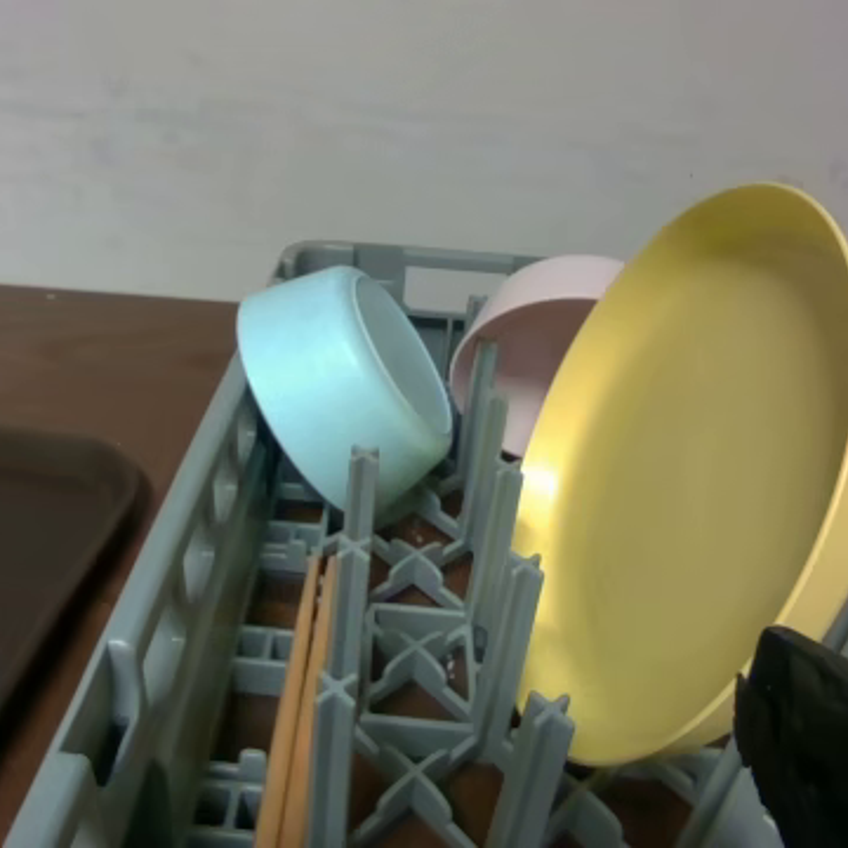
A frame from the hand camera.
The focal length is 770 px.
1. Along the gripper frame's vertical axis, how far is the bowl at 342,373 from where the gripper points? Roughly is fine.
down 4 cm
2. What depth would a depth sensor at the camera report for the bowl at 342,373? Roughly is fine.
30 cm
